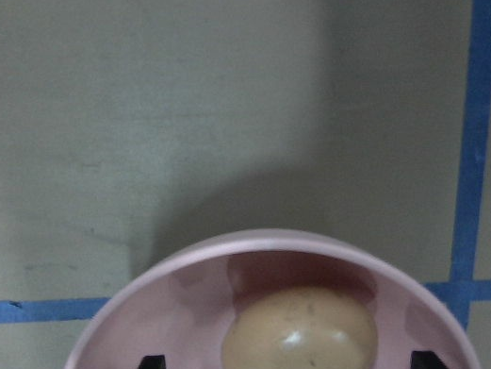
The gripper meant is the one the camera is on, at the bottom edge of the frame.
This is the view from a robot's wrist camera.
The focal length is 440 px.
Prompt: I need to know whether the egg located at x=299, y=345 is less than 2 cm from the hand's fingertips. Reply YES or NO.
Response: YES

